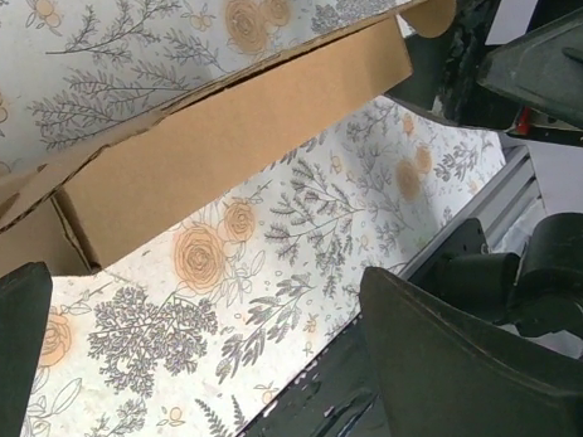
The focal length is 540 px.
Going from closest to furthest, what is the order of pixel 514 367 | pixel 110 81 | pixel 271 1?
1. pixel 514 367
2. pixel 110 81
3. pixel 271 1

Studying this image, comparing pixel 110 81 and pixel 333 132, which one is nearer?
pixel 110 81

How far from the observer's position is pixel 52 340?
25.1 cm

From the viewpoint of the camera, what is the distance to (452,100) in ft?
1.079

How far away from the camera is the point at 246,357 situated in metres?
0.345

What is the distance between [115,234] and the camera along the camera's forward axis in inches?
5.40

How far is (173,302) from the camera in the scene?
0.308 m

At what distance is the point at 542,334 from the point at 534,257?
0.205ft

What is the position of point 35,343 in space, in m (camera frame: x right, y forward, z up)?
(-0.065, 0.130, -0.032)

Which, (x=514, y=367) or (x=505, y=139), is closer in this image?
(x=514, y=367)

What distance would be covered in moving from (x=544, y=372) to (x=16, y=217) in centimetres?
13.1

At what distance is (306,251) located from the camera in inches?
15.80

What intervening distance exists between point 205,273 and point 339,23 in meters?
0.266

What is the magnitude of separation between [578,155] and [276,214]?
52.2 cm

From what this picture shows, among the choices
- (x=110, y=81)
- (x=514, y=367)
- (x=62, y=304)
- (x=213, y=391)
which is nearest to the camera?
(x=514, y=367)

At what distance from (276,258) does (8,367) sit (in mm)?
270

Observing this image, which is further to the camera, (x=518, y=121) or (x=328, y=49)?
(x=518, y=121)

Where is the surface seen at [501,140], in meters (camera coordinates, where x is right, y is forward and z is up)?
(0.269, 0.742, 0.102)

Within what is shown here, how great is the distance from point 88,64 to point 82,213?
185 mm

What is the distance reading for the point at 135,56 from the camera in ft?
1.010

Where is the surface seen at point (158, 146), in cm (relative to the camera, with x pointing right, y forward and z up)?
(-3.7, 14.6, 2.0)

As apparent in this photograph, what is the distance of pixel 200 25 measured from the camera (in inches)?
13.79

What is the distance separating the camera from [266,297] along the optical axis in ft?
1.199
